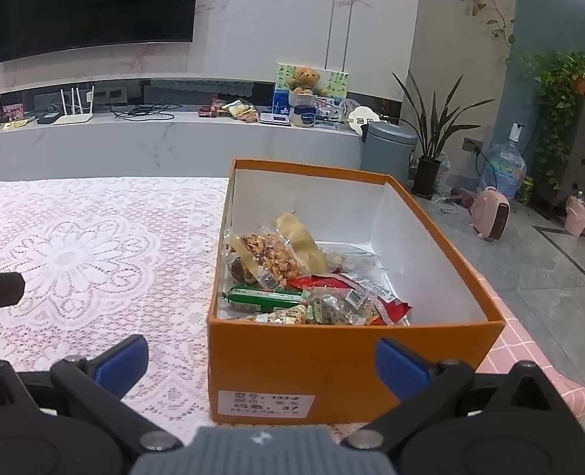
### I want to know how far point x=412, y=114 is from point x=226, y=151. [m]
1.07

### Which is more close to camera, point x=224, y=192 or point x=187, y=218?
point x=187, y=218

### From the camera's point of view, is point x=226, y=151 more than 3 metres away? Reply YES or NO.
NO

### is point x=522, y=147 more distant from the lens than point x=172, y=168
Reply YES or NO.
YES

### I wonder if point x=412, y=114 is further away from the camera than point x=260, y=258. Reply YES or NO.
YES

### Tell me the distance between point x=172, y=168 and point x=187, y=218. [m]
1.20

